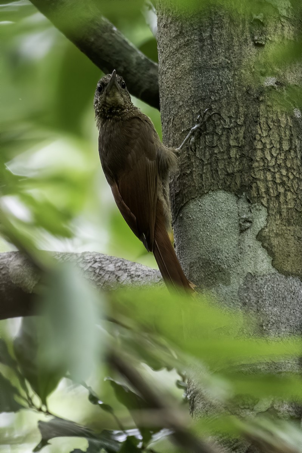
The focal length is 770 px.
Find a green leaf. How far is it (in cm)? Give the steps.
Pixel: (70, 321)
Opposite edges: (66, 262), (77, 381)
Span in the image = sqrt((77 - 66)^2 + (381 - 262)^2) = 120 px
Physical span: about 7.5 cm
Distance from the camera = focal length * physical span / span in the image = 770 * 7.5 / 120 = 48.1 cm
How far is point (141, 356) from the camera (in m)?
0.50
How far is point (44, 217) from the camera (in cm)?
51.6
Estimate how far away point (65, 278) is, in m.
0.49
